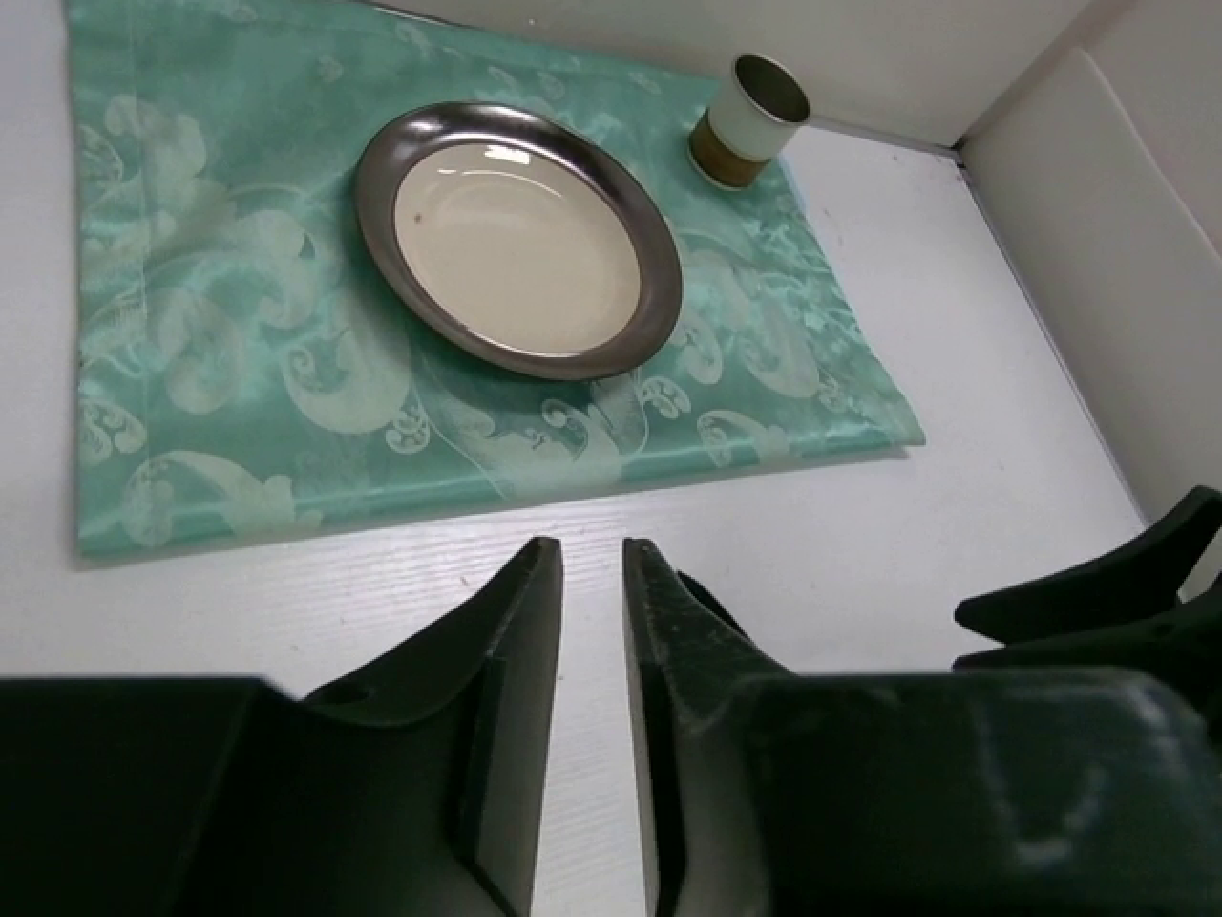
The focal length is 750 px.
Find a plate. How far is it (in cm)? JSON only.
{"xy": [518, 237], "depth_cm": 50.4}
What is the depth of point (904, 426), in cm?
59.1
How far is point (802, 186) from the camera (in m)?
0.70
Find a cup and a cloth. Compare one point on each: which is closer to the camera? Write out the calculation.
Cup: at (749, 119), depth: about 58.3 cm
Cloth: at (212, 344), depth: about 38.7 cm
Comparison: 38.7 < 58.3
Answer: cloth
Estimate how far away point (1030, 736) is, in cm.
3.2
